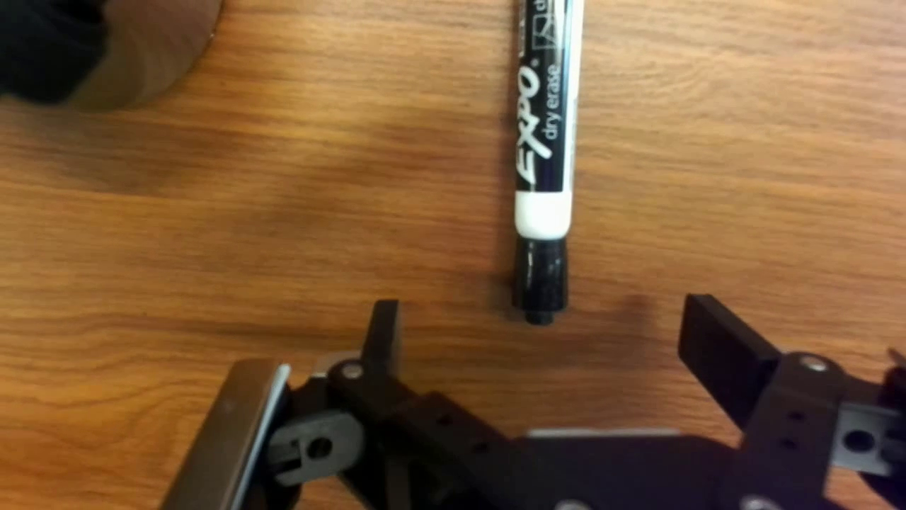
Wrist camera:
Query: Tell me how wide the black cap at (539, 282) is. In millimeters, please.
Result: 17 mm
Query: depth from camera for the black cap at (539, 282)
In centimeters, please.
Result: 16.9 cm
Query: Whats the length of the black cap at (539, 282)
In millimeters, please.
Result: 29 mm
